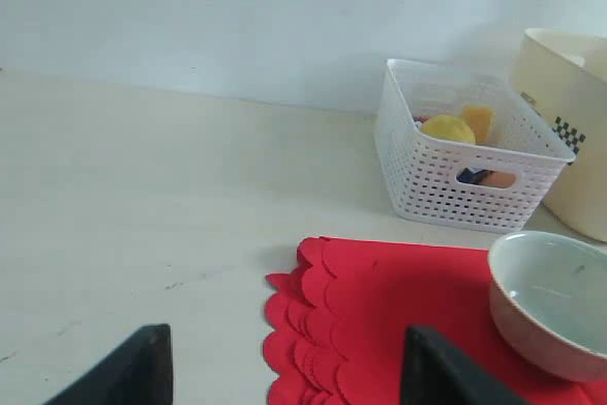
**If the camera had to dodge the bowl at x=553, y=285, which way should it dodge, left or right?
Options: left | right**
left

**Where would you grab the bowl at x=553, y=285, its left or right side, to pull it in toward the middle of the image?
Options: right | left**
left

